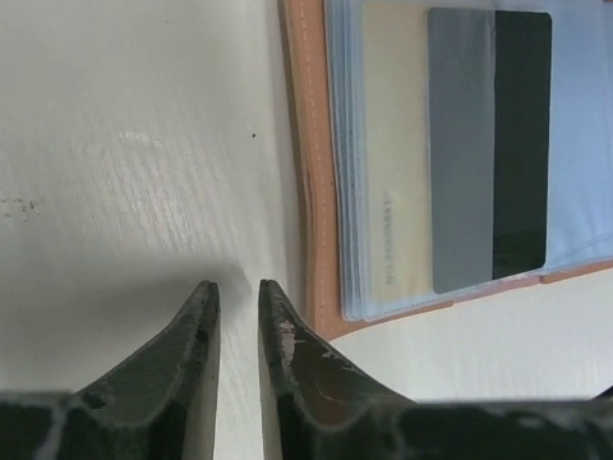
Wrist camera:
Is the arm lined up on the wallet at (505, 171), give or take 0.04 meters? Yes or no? no
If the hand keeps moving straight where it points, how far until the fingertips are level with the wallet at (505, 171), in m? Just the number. 0.045
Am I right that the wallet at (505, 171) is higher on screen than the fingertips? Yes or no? yes
